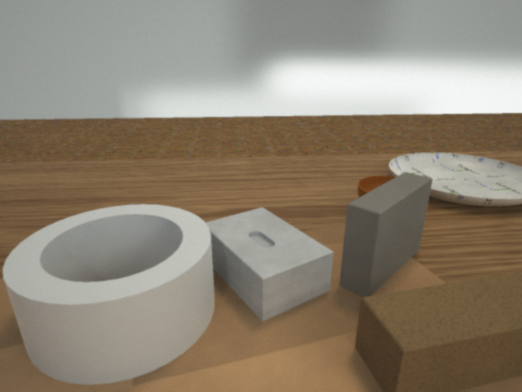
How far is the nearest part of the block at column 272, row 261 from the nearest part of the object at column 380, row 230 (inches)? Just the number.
0.3
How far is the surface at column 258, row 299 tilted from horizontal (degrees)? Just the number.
90
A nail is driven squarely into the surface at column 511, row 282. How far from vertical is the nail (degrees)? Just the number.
0
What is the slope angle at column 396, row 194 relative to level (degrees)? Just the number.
1
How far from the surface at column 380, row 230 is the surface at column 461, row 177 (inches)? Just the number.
11.4
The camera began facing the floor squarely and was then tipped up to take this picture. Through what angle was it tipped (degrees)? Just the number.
68
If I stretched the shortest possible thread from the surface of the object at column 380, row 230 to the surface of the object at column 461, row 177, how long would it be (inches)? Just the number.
4.1
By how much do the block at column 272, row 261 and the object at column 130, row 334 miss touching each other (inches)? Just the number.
0.4
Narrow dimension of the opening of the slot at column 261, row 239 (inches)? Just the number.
0.4
